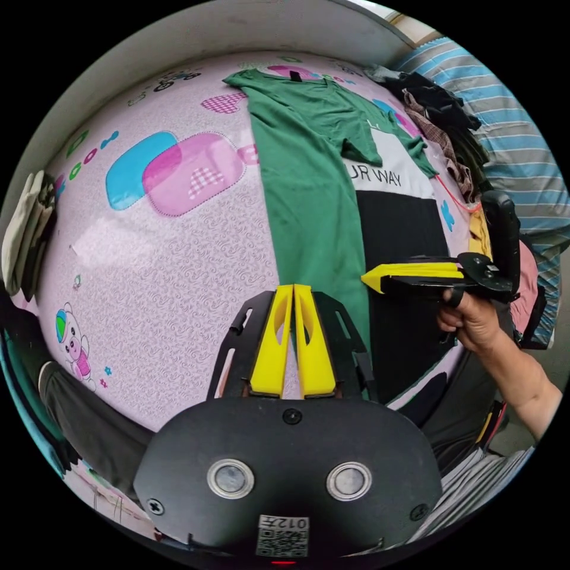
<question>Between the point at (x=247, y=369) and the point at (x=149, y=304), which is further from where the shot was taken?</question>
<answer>The point at (x=149, y=304)</answer>
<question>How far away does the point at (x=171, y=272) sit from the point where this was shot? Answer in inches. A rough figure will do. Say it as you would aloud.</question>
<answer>Six inches</answer>
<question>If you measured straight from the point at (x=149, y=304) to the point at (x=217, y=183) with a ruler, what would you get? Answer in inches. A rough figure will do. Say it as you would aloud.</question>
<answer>Six inches</answer>
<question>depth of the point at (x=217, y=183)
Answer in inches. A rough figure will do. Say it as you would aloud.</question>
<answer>Six inches</answer>
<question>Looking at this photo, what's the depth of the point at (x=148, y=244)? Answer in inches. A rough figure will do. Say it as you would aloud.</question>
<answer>Five inches</answer>
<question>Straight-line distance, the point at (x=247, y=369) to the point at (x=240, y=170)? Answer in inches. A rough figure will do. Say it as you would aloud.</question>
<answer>Eight inches</answer>
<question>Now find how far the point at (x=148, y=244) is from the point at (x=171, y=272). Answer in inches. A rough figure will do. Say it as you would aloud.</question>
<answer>Two inches</answer>
